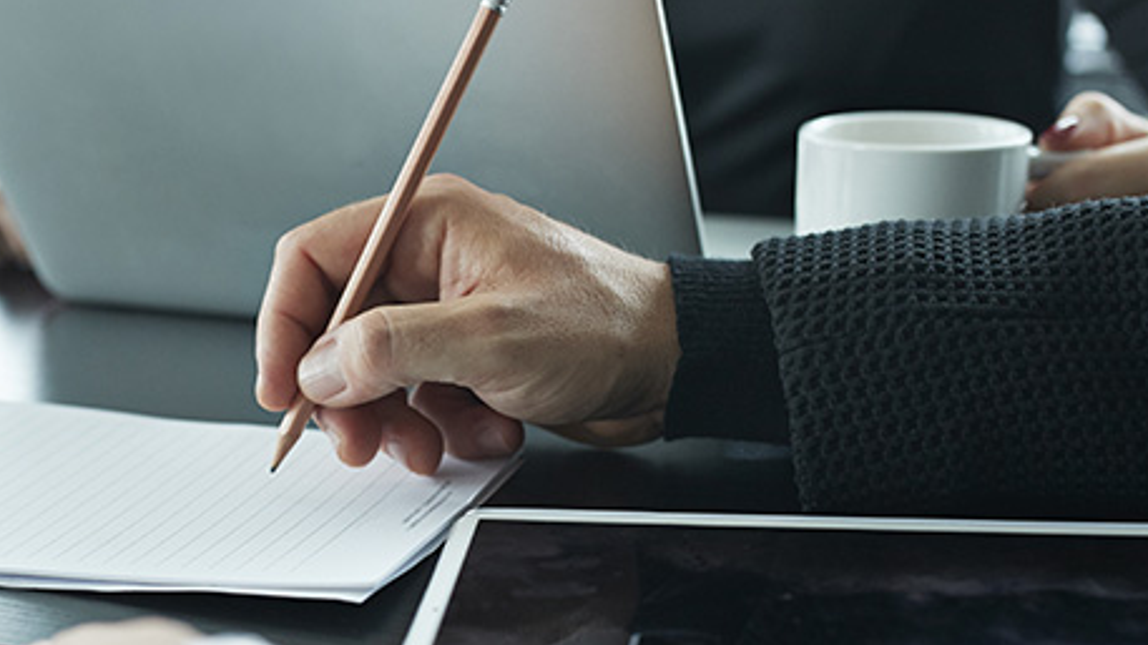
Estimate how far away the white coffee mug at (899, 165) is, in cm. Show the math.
Edge pixels: (794, 174), (1034, 154)
True size ≈ 12.9 cm
Size in the image = √((1034 − 794)² + (174 − 154)²) = 241 px
Focal length ≈ 1550 px
Depth = focal length × true size ÷ size in the image = 1550 × 12.9 ÷ 241 = 83.0 cm
